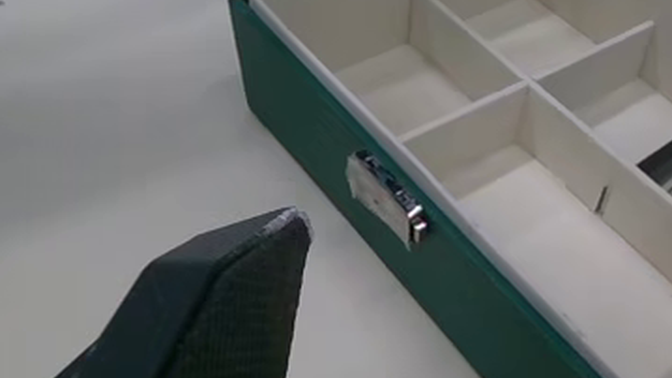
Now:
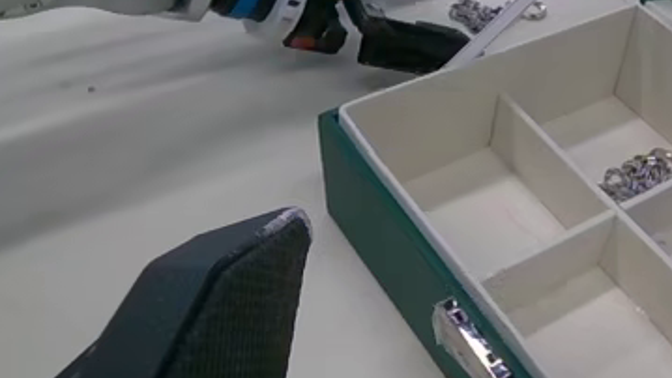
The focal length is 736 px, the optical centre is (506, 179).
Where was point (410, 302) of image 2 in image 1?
[331, 174]
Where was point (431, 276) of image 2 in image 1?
[347, 137]
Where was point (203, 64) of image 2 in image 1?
out of view
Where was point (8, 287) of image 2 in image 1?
out of view
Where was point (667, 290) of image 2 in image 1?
[580, 154]
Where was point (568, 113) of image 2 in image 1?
[483, 7]
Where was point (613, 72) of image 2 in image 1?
out of view
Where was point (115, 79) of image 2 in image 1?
out of view
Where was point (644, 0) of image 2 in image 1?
out of view
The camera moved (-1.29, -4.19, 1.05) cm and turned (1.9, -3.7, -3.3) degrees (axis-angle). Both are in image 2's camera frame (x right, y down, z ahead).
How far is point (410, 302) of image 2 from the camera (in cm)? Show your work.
In image 1: (331, 174)
Lens distortion: small
With the camera's turn undone = (331, 174) rotated by (-1.9, 3.7, 3.3) degrees = (380, 190)
Shift in y = 190 - 302 = -112 px
Pixels from centre = 190 - 179 = 11 px
Depth = (focal length * move down - pixels from centre * move ahead) / shift = (736 * (-4.19) - 11 * 1.05) / (-112) = (-3083.84 - 11.55) / (-112) = -3095.39 / (-112) = 27.6 cm
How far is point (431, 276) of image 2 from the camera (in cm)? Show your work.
In image 1: (347, 137)
Lens distortion: small
With the camera's turn undone = (347, 137) rotated by (-1.9, 3.7, 3.3) degrees = (398, 154)
Shift in y = 154 - 276 = -122 px
Pixels from centre = 154 - 179 = -25 px
Depth = (focal length * move down - pixels from centre * move ahead) / shift = (736 * (-4.19) - (-25) * 1.05) / (-122) = (-3083.84 - (-26.25)) / (-122) = -3057.59 / (-122) = 25.1 cm
